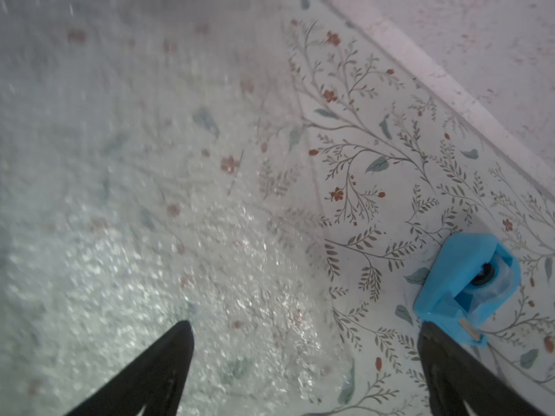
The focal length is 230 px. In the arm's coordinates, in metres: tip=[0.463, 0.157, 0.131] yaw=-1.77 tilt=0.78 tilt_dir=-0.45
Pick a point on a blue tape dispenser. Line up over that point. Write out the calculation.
Blue tape dispenser: pixel (469, 284)
Spot straight below the gripper: (275, 304)
Error right in the image ≈ 0.175 m
Error up in the image ≈ 0.017 m
Image right, in the arm's axes = (cos(yaw), sin(yaw)) = (cos(-1.77), sin(-1.77)) = (-0.198, -0.980)
Image up, in the arm's axes = (-sin(yaw), cos(yaw)) = (0.980, -0.198)
Move = error right · image right + error up · image up = 0.175 · (-0.198, -0.980) + 0.017 · (0.980, -0.198) = (-0.018, -0.175) m
New position = tip + move = (0.463, 0.157) + (-0.018, -0.175) = (0.445, -0.018) m
Distance to move = √((-0.018)² + (-0.175)²) = 0.176 m
Lined up before moving (within 0.02 m)? 0.176 ≥ 0.02, so no
